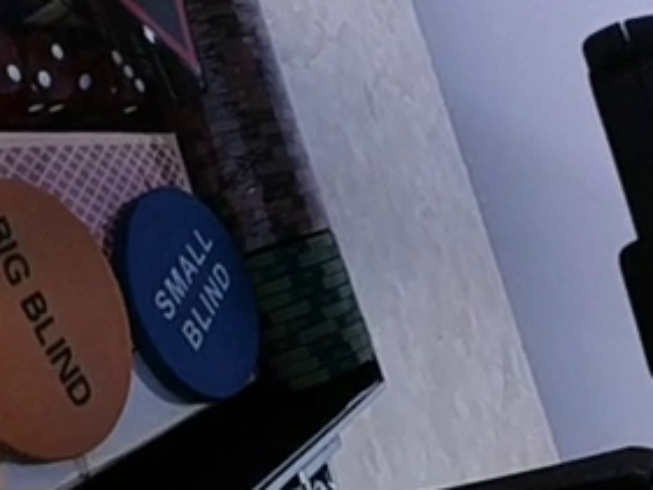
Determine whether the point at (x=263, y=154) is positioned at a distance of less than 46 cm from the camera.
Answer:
yes
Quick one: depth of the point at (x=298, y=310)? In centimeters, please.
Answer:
20.0 cm
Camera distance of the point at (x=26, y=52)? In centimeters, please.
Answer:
16.1 cm
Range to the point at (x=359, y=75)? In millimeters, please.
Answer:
434 mm
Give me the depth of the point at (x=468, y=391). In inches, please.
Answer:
17.3 in
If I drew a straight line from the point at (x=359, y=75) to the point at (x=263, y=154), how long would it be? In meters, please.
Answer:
0.241 m
